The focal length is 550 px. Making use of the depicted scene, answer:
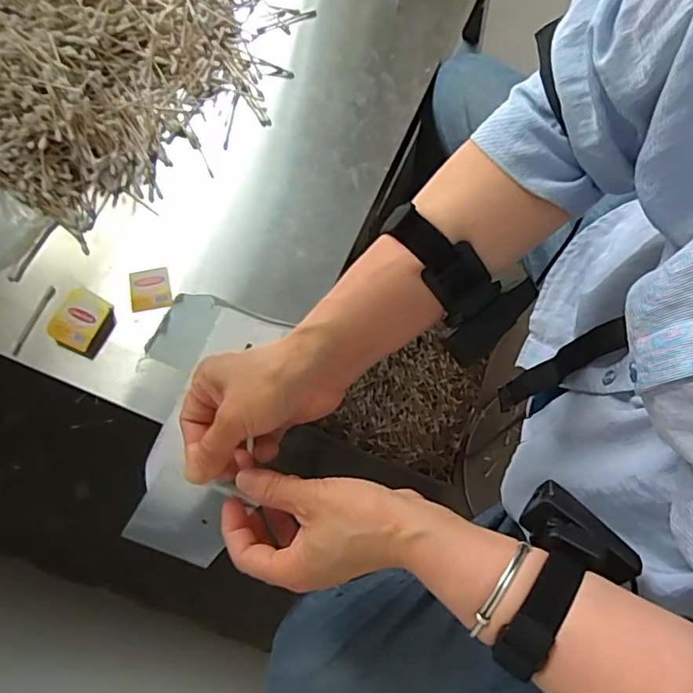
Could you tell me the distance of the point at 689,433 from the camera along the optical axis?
0.756ft

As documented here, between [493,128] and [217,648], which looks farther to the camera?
[217,648]

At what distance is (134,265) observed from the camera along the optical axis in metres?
0.568

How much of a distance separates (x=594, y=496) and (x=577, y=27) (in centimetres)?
28.4

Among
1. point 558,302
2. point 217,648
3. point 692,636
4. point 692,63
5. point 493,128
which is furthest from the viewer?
point 217,648

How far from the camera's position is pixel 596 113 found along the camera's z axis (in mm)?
292

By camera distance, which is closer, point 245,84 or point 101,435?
point 245,84

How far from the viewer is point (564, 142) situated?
0.320m

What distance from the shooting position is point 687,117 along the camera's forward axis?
244mm

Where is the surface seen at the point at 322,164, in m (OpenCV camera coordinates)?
(-0.022, -0.187, 0.590)

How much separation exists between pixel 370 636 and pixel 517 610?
19.1cm

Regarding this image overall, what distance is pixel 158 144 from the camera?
60.2 cm

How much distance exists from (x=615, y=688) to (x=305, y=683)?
10.59 inches

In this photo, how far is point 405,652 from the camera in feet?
1.360

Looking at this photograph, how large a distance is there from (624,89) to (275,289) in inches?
14.11

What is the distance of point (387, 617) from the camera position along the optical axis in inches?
17.23

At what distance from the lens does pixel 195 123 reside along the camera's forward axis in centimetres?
61.9

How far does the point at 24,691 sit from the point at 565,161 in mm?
970

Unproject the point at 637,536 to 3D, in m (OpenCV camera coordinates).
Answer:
(0.195, 0.127, 0.350)

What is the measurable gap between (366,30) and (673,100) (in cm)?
48.1

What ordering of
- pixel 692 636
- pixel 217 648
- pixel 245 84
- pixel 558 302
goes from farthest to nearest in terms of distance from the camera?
pixel 217 648
pixel 245 84
pixel 558 302
pixel 692 636

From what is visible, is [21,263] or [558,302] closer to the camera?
[558,302]

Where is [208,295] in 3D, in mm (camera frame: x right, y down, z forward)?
(-131, -48, 552)
